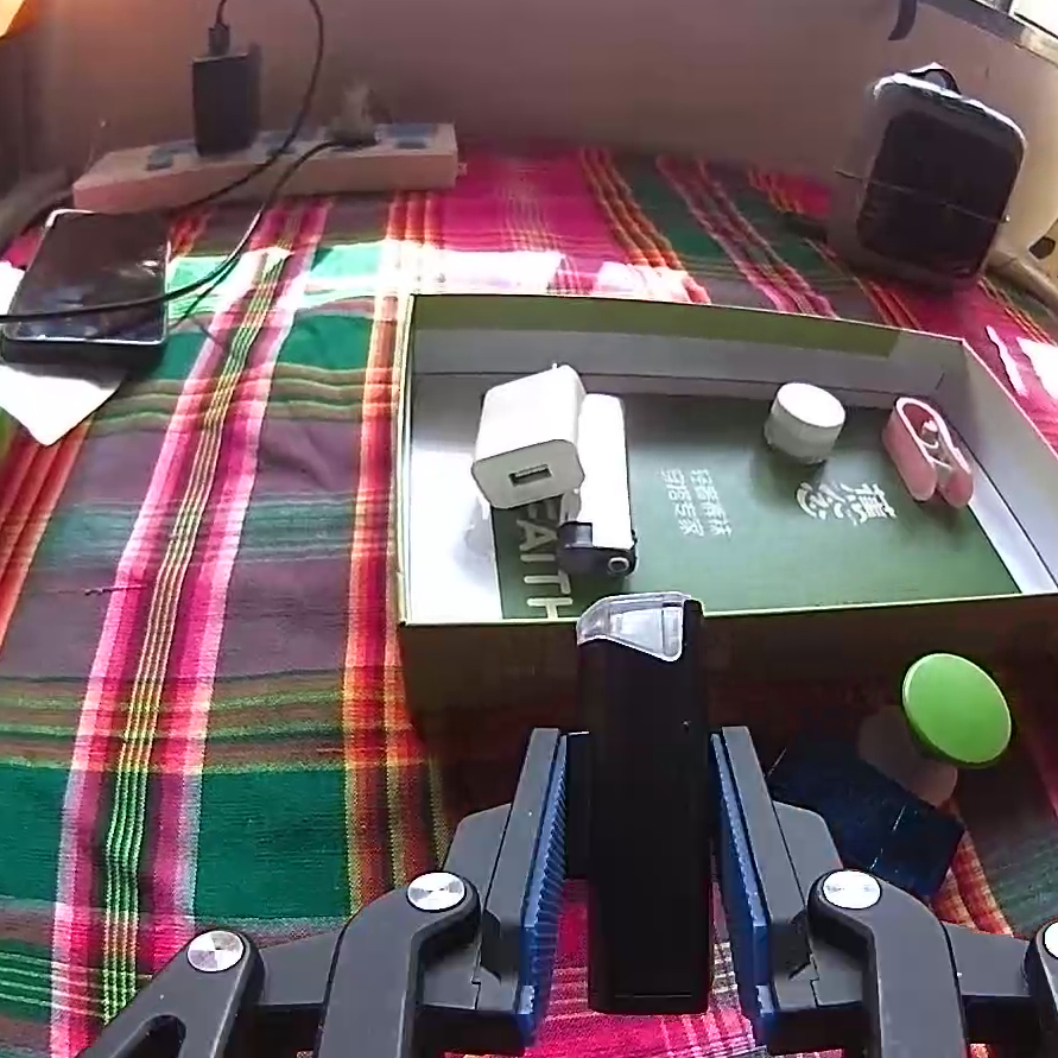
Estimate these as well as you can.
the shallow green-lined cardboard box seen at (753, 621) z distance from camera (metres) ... 0.170
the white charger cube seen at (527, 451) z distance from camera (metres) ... 0.209
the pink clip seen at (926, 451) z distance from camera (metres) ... 0.264
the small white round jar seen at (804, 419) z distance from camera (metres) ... 0.258
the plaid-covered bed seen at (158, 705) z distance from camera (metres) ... 0.158
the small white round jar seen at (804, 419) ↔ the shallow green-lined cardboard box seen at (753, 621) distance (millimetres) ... 114
